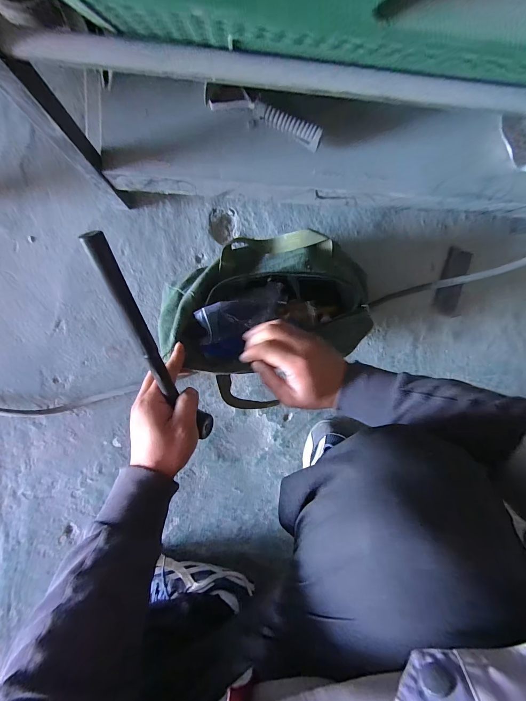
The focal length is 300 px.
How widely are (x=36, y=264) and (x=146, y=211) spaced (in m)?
0.209

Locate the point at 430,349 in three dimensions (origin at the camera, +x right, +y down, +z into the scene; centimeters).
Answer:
(33.5, -0.2, 59.5)

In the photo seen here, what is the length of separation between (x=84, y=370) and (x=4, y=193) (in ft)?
1.039

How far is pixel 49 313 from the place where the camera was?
1.702ft

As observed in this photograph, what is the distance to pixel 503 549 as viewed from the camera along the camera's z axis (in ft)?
0.600

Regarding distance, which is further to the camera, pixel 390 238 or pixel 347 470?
pixel 390 238

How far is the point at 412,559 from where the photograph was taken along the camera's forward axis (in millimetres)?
170

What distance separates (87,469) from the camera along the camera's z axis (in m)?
0.544

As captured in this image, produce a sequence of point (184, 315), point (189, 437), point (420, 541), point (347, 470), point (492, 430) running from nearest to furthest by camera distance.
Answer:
point (420, 541) < point (347, 470) < point (492, 430) < point (189, 437) < point (184, 315)

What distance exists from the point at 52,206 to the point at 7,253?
0.110 metres

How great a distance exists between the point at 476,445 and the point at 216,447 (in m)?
0.425

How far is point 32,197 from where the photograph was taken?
49.8 cm

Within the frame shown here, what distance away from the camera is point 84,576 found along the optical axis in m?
0.254

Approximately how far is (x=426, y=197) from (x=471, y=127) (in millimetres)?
96

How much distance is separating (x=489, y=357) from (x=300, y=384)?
1.664 ft

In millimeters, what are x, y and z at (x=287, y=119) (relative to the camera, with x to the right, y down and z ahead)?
(32, -303, 390)

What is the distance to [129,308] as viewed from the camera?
259mm

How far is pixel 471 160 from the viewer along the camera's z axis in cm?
43.2

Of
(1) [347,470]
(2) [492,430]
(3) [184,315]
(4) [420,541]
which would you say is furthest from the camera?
(3) [184,315]

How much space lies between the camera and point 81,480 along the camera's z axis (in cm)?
54.8

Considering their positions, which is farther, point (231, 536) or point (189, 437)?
point (231, 536)

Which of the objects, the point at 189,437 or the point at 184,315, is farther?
the point at 184,315

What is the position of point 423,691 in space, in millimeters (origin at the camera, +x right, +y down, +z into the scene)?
(79, 168, 146)
